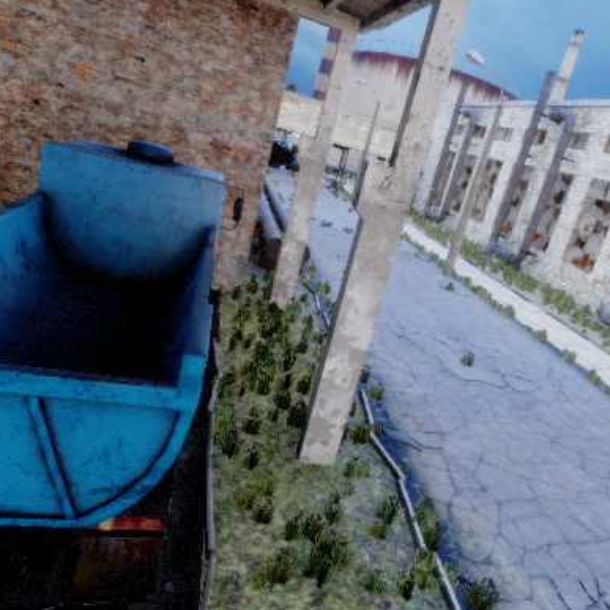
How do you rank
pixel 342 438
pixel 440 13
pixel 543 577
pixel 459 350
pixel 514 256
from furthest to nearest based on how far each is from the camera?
pixel 514 256 → pixel 459 350 → pixel 342 438 → pixel 543 577 → pixel 440 13

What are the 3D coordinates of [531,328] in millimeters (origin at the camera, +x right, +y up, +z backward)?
(8949, -914, -18756)

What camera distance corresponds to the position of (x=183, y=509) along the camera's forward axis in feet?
22.9

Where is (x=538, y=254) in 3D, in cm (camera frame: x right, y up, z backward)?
(1539, 334, -3122)

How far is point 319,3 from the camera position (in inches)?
479

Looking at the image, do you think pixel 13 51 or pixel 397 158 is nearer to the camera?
pixel 397 158

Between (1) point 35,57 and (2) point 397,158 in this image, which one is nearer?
(2) point 397,158

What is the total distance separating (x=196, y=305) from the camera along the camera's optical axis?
481cm

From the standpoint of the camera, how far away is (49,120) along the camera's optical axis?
1319 centimetres

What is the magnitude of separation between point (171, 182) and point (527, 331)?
15.1 meters

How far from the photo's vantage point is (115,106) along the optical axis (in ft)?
43.4

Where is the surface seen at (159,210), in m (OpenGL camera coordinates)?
(-2.42, 1.64, -9.06)

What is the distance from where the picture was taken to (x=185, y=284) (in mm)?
8473

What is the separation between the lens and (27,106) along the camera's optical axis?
13.0m

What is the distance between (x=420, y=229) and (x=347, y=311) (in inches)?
1310

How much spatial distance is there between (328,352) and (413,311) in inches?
425

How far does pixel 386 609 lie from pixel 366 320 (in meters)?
3.74

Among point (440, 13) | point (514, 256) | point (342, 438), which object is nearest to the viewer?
point (440, 13)

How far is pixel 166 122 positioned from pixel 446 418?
10.1 m

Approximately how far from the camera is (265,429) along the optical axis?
356 inches

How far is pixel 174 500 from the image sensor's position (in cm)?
710

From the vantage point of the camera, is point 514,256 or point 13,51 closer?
point 13,51

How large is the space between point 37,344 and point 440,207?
44716 millimetres
